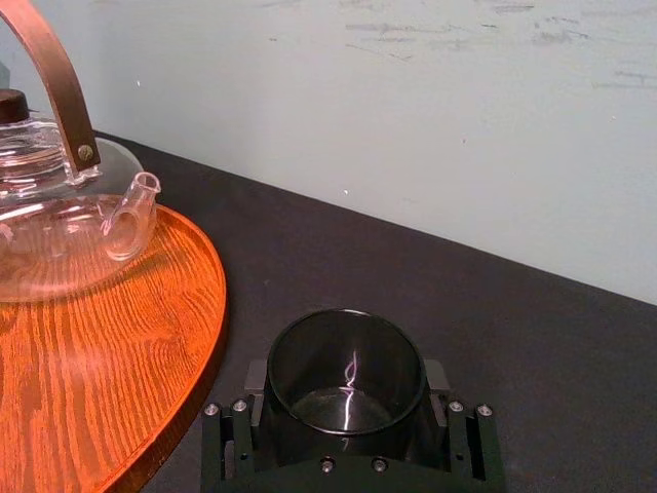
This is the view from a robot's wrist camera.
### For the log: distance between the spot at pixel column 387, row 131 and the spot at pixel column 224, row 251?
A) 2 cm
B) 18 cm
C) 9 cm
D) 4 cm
B) 18 cm

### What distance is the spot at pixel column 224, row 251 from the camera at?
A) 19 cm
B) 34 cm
B) 34 cm

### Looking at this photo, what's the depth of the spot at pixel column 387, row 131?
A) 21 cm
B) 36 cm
B) 36 cm

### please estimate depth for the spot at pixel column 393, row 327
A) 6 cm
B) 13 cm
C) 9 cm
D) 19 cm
D) 19 cm

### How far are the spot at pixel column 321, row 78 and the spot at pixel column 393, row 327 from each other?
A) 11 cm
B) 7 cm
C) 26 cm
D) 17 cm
C) 26 cm

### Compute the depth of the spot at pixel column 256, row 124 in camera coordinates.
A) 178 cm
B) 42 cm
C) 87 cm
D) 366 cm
B) 42 cm

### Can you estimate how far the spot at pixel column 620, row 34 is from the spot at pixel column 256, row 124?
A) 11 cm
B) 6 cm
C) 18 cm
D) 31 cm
D) 31 cm

